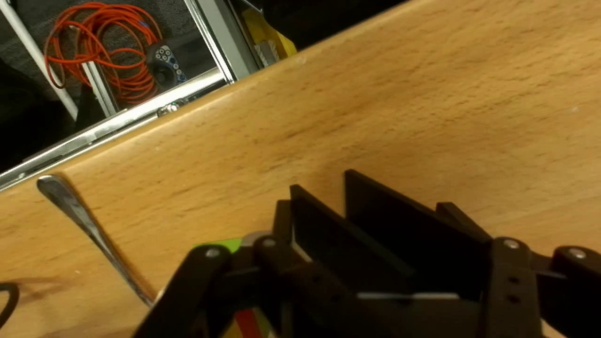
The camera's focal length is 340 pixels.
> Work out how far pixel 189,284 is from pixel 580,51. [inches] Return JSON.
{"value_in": 6.8}
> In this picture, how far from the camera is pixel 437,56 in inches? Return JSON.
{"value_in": 5.8}
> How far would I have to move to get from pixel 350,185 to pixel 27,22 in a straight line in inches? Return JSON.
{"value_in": 54.2}
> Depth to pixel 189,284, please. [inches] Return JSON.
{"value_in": 3.8}
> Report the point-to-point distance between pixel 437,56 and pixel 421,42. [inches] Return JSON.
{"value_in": 0.4}
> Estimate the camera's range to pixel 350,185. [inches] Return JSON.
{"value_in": 6.8}
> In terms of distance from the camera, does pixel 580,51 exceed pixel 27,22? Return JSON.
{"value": false}
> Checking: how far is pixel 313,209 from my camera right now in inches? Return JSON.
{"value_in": 6.0}
